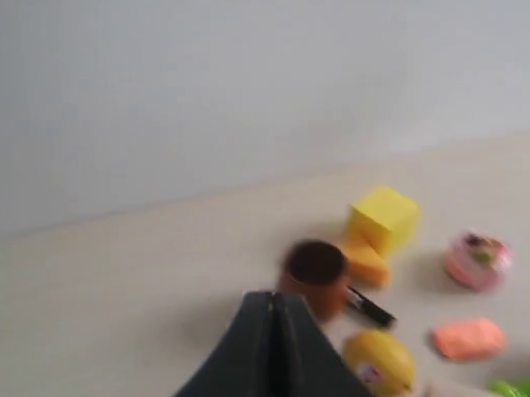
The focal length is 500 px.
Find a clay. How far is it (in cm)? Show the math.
Pixel: (467, 338)
Edges: (432, 346), (503, 334)
Span in the image = sqrt((503 - 432)**2 + (346 - 334)**2) = 72 px
Actual span ~ 7.7 cm
Distance from the camera = focal length * actual span / span in the image = 500 * 7.7 / 72 = 53.5 cm
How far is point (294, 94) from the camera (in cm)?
63.6
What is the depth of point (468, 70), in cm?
72.3
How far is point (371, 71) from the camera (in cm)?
65.7
